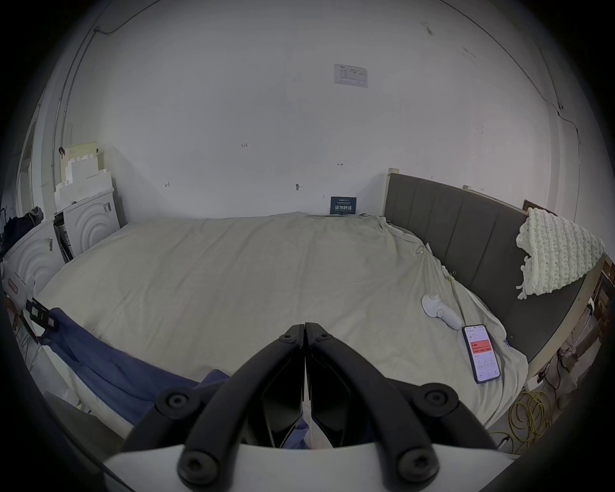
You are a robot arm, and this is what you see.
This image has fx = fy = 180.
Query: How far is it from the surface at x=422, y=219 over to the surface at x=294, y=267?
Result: 597 mm.
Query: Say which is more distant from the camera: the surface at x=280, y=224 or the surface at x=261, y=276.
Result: The surface at x=280, y=224.
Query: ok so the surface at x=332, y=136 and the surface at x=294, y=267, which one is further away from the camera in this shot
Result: The surface at x=332, y=136.
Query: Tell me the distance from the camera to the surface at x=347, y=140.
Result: 1014 mm.
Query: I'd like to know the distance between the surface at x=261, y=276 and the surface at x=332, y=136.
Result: 954 mm.
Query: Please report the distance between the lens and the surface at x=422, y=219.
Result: 708 mm.
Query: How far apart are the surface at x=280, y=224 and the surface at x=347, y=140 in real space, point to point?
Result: 685 mm.
